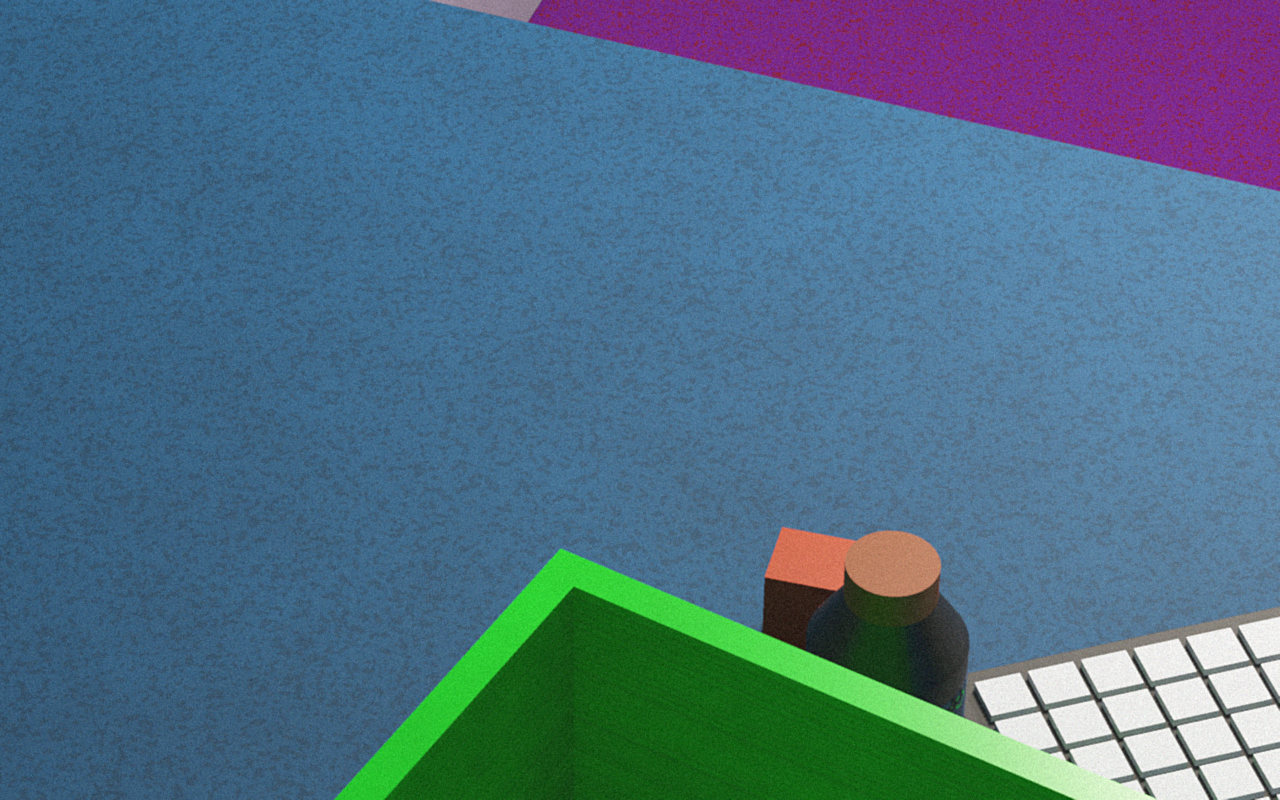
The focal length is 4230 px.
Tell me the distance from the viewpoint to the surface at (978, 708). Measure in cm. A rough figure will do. Roughly 140 centimeters.
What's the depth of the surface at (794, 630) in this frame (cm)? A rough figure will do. Depth: 143 centimeters.
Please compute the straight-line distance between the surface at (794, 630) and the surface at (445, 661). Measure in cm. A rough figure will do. 12 centimeters
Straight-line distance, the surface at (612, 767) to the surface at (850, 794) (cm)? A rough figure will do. They're about 9 centimeters apart.
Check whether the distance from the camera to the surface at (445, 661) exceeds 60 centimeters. yes
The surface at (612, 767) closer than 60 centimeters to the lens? no
